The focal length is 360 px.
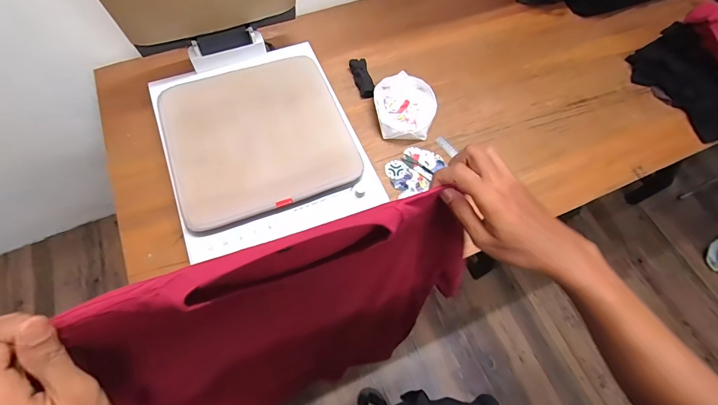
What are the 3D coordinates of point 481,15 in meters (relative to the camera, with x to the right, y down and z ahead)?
(0.404, -0.615, 1.171)

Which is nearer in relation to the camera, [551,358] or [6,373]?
[6,373]

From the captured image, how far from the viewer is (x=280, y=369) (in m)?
0.684

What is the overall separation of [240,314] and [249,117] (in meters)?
0.414

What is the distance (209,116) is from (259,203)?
0.213m

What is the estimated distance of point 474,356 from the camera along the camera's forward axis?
1451 mm

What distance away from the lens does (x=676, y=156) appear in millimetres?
945

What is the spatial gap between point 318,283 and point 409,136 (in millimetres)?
436

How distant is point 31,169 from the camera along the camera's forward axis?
164.8 cm

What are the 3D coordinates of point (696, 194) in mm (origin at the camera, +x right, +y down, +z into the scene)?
(1703, -42, 1794)

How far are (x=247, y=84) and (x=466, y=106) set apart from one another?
0.598 m

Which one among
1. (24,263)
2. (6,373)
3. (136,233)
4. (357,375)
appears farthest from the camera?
(24,263)

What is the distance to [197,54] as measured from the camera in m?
0.886

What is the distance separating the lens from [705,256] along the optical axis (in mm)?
1683

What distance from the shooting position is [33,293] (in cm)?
150.6

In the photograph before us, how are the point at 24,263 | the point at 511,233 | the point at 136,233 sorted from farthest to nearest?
1. the point at 24,263
2. the point at 136,233
3. the point at 511,233

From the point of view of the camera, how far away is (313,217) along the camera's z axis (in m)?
0.752

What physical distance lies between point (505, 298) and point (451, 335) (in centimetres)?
30.6

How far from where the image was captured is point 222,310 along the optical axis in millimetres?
652

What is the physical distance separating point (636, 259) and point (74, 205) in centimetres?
273.0

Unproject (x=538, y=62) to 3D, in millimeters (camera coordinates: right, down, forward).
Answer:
(541, -421, 1069)

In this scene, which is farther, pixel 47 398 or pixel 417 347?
pixel 417 347
